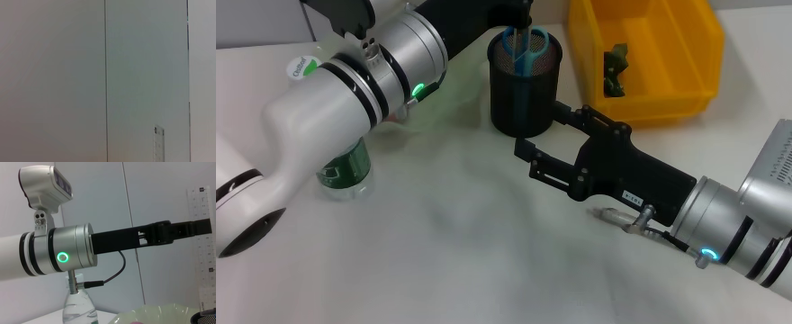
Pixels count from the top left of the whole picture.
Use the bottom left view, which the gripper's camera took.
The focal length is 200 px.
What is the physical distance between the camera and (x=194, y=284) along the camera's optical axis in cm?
46.3

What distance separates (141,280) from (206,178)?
31.1 centimetres

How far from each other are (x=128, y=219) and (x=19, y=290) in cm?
48.6

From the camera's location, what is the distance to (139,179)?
54.1 centimetres

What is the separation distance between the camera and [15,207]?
76.0 cm

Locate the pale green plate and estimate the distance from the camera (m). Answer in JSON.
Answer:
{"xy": [159, 314], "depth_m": 0.489}

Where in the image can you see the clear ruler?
(205, 246)

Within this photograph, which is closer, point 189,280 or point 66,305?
point 66,305

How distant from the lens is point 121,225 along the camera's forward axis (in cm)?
61.5

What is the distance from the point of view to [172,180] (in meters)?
0.470

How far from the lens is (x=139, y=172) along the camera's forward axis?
53.7 cm

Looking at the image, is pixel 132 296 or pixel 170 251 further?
pixel 132 296

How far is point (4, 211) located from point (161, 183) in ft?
1.824

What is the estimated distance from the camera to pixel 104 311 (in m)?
0.741

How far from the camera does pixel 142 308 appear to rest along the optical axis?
50.5 cm

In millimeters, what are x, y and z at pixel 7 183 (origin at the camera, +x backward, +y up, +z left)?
(-748, 219, 373)

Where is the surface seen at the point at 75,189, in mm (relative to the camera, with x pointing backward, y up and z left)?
(-782, 209, 133)

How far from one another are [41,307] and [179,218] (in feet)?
2.053

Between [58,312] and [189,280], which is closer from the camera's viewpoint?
[189,280]
